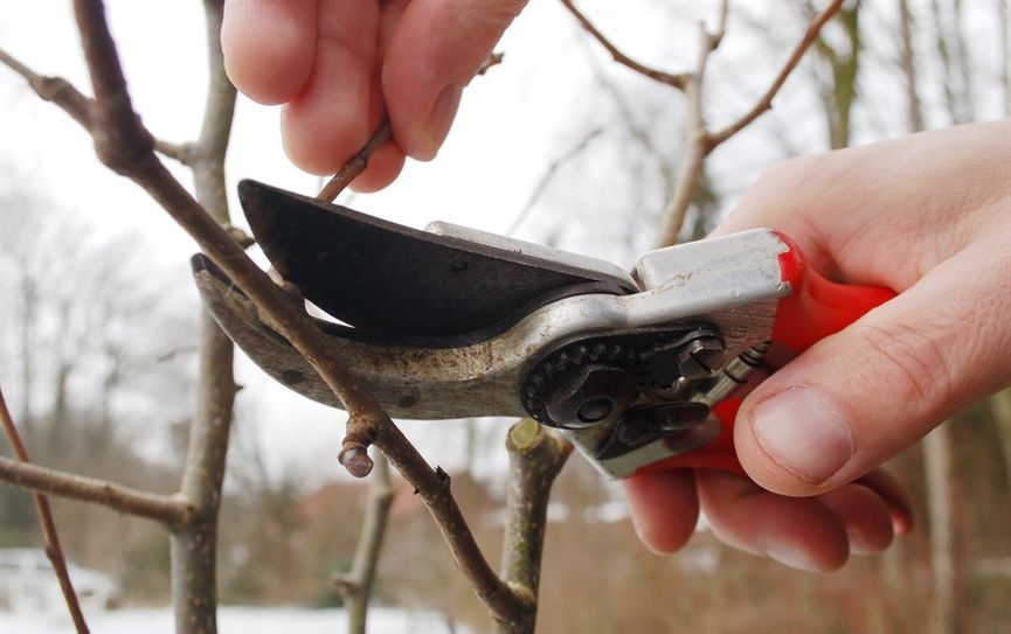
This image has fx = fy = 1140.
The segment joining the curved blade seen at <407, 269> and the pruning shears seen at <538, 327> has a length of 30 millimeters.
Between the steel jaw seen at <506, 338> and the curved blade seen at <407, 269>, the physically larger object is the steel jaw.
To grasp the curved blade seen at <407, 269>, the gripper must open about 21 millimeters.
The z-distance from the camera to the red plastic grip seen at <793, 334> is 261 millimeters.
